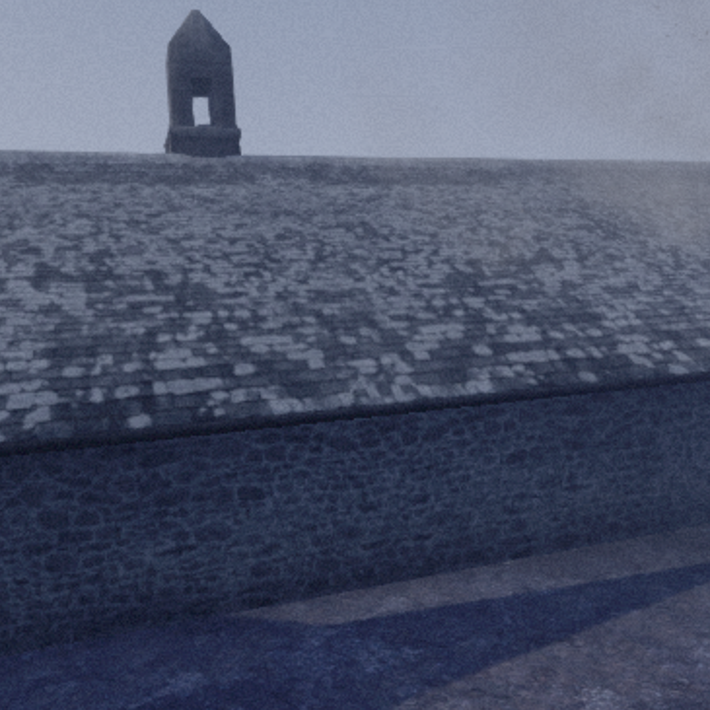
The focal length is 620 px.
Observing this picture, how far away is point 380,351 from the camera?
445 inches

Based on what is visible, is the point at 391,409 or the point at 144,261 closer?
the point at 391,409

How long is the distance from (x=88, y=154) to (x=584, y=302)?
479 inches

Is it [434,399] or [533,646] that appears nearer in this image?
[533,646]

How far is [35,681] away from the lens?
309 inches

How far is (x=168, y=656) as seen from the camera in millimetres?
8358

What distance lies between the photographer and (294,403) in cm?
992

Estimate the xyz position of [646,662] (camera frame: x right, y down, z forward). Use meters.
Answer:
(3.37, 3.54, 7.79)

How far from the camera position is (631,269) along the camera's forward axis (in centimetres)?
1503

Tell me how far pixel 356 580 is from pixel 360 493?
54.3 inches

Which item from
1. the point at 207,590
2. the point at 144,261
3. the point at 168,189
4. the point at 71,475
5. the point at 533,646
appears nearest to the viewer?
the point at 533,646

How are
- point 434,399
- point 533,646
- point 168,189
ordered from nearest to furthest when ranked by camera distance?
point 533,646 → point 434,399 → point 168,189

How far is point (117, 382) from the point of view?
956cm

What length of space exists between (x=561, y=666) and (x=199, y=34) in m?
16.1

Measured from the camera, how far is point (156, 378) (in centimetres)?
976

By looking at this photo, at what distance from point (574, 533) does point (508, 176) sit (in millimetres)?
10807

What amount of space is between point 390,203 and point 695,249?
7.85 meters

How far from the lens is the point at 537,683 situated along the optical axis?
7.42 meters

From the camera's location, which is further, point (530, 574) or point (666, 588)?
point (530, 574)

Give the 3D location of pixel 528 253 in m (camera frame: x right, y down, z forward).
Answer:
(4.05, -2.46, 14.90)

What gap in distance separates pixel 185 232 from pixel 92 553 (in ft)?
22.9

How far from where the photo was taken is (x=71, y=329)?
401 inches

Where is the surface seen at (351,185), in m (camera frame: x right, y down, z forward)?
(-0.14, -4.58, 16.40)
